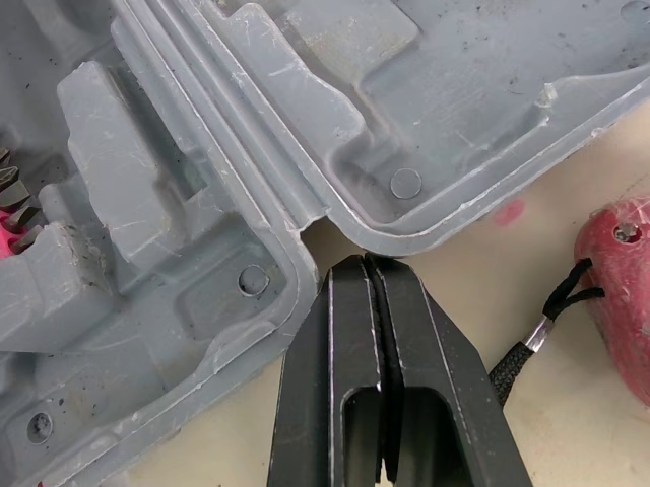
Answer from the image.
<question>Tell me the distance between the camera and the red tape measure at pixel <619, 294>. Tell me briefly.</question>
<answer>Around 8.8 centimeters.</answer>
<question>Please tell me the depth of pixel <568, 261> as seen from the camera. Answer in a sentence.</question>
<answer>I'd say 9.6 centimeters.</answer>
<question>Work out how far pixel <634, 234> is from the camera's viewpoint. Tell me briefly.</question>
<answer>Looks like 8.7 centimeters.</answer>
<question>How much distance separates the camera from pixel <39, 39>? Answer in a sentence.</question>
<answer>It's 14.6 centimeters away.</answer>
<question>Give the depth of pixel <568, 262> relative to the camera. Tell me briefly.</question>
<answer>Looks like 9.6 centimeters.</answer>
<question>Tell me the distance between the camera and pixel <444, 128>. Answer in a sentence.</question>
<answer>It's roughly 10.6 centimeters from the lens.</answer>
